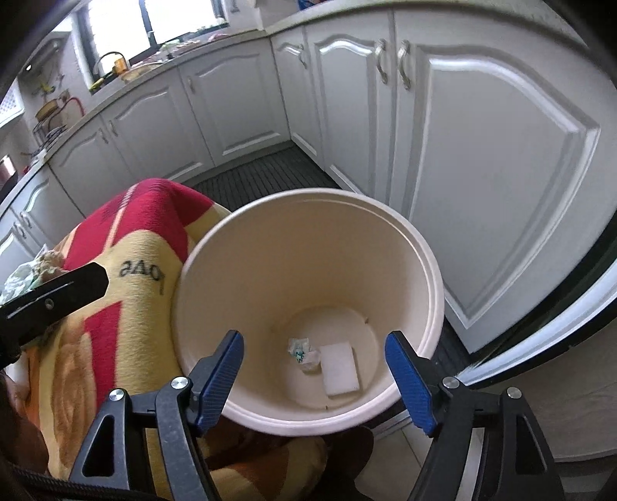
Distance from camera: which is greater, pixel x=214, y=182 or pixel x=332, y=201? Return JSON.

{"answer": "pixel x=214, y=182"}

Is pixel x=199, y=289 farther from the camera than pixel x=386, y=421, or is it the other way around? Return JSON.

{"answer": "pixel x=386, y=421"}

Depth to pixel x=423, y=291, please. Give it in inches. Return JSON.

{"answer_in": 8.1}

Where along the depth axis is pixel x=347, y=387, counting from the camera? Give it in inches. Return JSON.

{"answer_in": 13.9}

